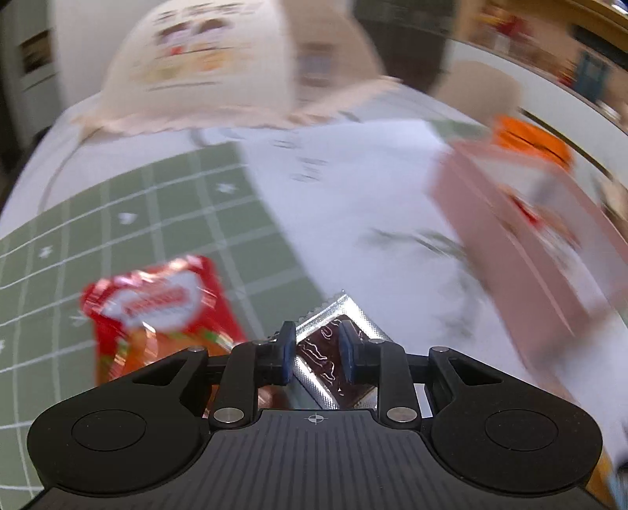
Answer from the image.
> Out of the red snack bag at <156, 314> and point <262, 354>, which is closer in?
Between the red snack bag at <156, 314> and point <262, 354>, the one closer to the camera is point <262, 354>.
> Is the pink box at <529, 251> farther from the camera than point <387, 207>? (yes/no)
no
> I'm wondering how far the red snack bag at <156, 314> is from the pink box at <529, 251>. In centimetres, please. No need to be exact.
From the pink box at <529, 251> to the red snack bag at <156, 314> it is 24 centimeters.
